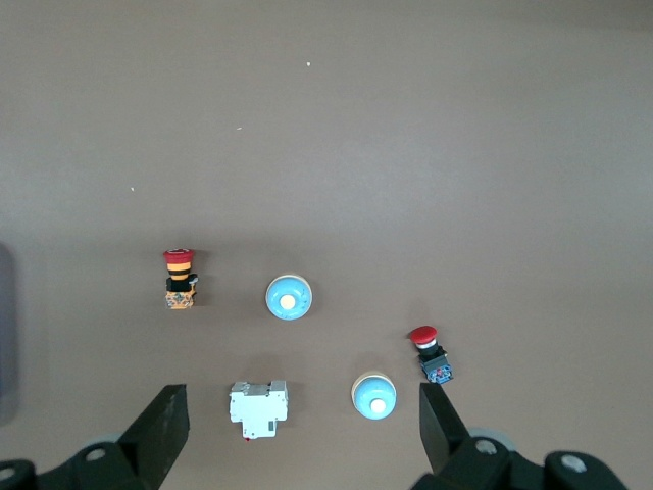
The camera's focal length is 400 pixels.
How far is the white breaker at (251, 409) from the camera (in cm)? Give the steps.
Actual span: about 7.8 cm
Edges: (229, 411), (287, 408)
Span in pixels = sqrt((287 - 229)^2 + (411 - 408)^2) = 58 px
Depth = focal length * actual span / span in pixels = 400 * 7.8 / 58 = 53.8 cm
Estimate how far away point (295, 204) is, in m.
0.550
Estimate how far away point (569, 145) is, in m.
0.561
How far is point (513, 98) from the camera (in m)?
0.551
